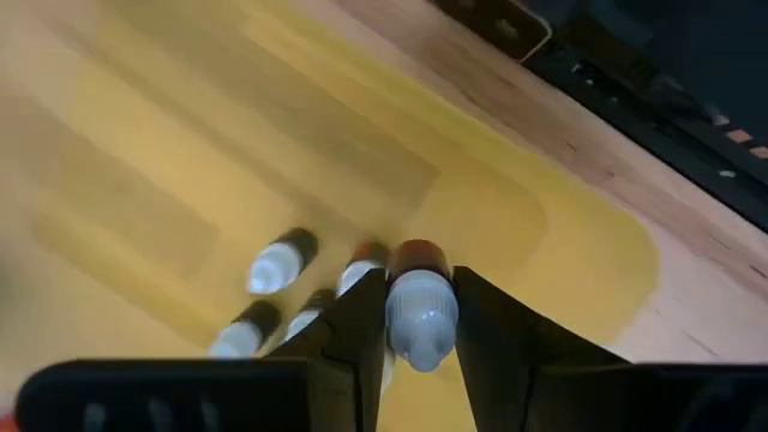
The straight-line distance between the gripper tips and the food coloring bottle at (419, 305) is three centimetres.
